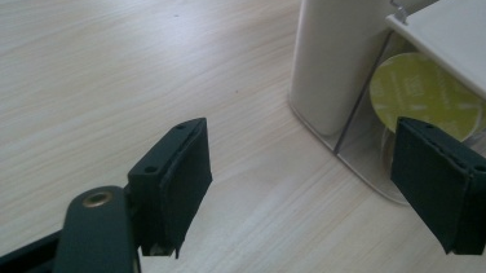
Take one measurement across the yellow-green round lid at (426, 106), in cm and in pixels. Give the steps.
Physical size ~ 5.2 cm
Endpoints: (378, 70), (465, 136)
Size in pixels = sqrt((465 - 378)**2 + (136 - 70)**2) = 109 px
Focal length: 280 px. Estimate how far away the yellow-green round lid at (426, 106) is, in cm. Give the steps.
Depth = focal length * physical size / size in pixels = 280 * 5.2 / 109 = 13.4 cm
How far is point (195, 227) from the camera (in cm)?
18.0
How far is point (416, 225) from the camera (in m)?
0.20
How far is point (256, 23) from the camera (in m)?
0.33
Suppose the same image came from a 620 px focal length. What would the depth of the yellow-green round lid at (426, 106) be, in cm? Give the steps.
Depth = focal length * physical size / size in pixels = 620 * 5.2 / 109 = 29.6 cm
